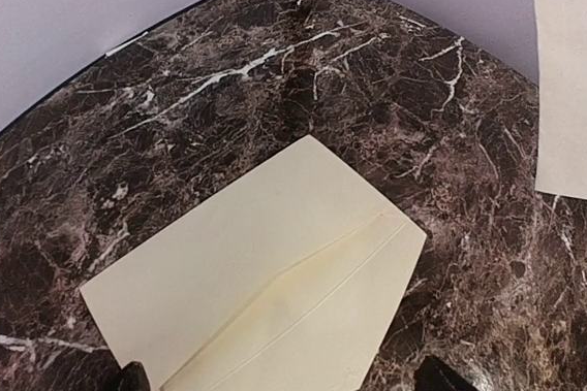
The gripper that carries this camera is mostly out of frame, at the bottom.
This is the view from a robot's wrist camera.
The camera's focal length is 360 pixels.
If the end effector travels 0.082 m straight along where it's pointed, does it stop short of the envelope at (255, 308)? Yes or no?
Yes

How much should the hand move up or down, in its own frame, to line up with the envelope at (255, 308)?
0.072 m down

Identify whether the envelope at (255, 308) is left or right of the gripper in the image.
left

